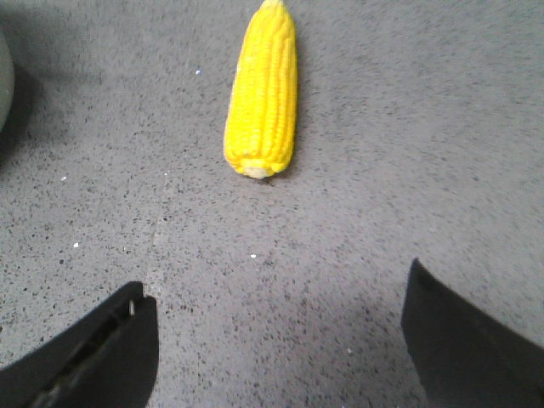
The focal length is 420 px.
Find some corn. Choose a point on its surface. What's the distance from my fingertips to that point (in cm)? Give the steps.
Where the fingertips would meet: pixel (279, 309), depth ~ 11.7 cm
Corn: pixel (259, 127), depth ~ 29.6 cm
Forward = object depth - fingertip depth = 29.6 - 11.7 = 17.9 cm
Right of the fingertips ~ -1.0 cm
Down from the fingertips ~ -7.9 cm
Straight-line distance = sqrt(forward**2 + right**2 + down**2) = sqrt(17.9**2 + (-1.0)**2 + (-7.9)**2) = 19.6 cm
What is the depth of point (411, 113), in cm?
35.3
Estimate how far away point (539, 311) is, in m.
0.278
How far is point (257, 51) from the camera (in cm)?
33.2
